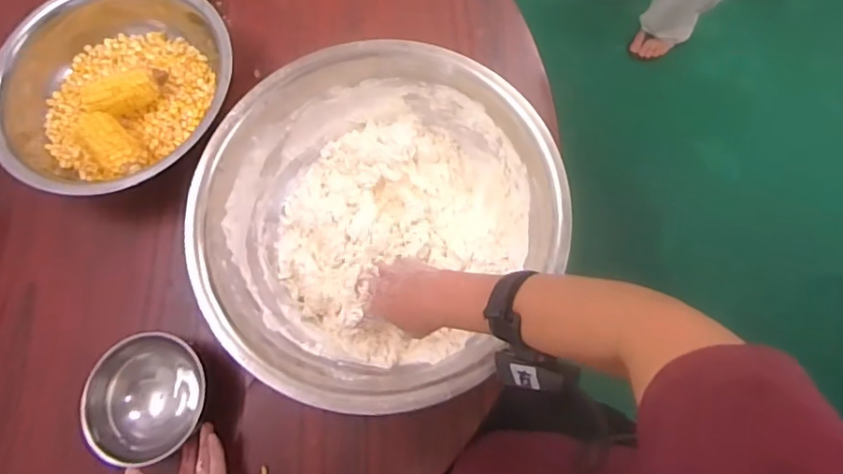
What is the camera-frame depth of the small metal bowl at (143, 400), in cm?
64.5
